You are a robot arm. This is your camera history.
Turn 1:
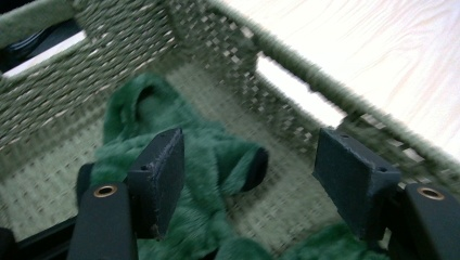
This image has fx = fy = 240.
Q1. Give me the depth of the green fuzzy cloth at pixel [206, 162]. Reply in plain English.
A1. Approximately 6.9 inches.

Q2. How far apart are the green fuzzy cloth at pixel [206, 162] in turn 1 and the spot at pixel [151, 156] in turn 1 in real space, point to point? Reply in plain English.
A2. approx 3.9 inches

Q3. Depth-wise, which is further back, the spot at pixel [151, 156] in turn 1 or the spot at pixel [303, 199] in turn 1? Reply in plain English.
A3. It's the spot at pixel [303, 199] in turn 1.

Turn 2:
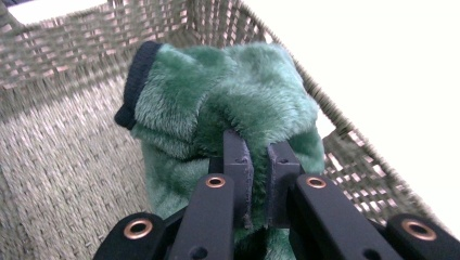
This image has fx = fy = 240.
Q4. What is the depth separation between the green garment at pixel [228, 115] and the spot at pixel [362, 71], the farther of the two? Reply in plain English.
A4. Close to 9.7 inches.

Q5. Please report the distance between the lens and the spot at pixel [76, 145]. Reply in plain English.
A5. That's 9.7 inches.

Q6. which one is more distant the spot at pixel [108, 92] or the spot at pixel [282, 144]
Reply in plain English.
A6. The spot at pixel [108, 92], I'd say.

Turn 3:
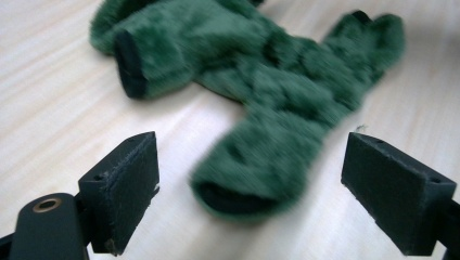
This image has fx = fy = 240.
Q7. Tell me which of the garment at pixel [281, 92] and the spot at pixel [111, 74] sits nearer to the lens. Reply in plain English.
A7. That's the garment at pixel [281, 92].

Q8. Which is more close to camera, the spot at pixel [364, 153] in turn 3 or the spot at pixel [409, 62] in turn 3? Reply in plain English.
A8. The spot at pixel [364, 153] in turn 3.

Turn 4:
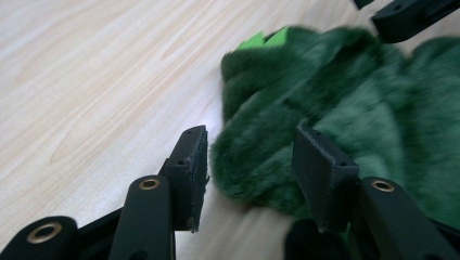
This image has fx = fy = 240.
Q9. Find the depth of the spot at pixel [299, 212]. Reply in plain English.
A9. It's about 4.9 inches away.

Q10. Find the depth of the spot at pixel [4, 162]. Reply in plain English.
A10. Roughly 5.5 inches from the viewpoint.

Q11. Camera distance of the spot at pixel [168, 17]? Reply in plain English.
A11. I'd estimate 7.8 inches.

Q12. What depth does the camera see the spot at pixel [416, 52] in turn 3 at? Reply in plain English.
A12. I'd say 9.3 inches.

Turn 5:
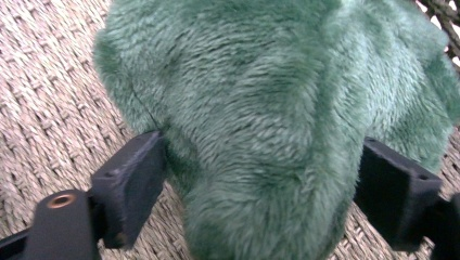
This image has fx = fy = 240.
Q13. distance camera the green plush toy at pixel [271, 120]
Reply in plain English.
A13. Roughly 2.8 inches from the viewpoint.

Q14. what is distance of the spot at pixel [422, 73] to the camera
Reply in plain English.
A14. 3.5 inches or so.

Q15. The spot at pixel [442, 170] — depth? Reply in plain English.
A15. Estimated at 5.7 inches.

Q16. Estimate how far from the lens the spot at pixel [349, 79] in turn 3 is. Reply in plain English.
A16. I'd estimate 7.2 inches.

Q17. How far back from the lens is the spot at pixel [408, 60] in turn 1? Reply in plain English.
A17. It's about 11.8 inches away.

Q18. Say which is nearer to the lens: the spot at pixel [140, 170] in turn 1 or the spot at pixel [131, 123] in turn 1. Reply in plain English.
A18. The nearer one is the spot at pixel [140, 170] in turn 1.

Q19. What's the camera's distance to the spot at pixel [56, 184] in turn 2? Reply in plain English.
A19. The depth is 9.1 inches.

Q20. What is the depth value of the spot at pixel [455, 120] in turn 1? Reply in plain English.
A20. Depth: 10.1 inches.

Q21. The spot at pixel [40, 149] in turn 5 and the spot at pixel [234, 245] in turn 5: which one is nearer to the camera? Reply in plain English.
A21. The spot at pixel [234, 245] in turn 5, it seems.

